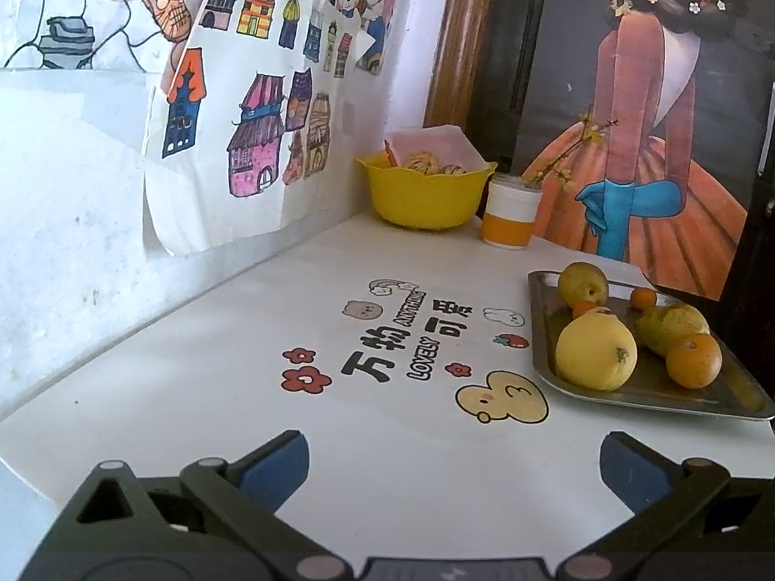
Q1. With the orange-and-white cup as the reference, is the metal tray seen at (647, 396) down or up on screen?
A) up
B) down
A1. B) down

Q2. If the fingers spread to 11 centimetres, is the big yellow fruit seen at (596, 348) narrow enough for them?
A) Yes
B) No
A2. A) Yes

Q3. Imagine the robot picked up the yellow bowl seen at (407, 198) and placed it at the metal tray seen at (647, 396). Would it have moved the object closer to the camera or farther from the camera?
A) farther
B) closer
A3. B) closer

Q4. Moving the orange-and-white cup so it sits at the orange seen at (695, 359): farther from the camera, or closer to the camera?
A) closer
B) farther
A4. A) closer

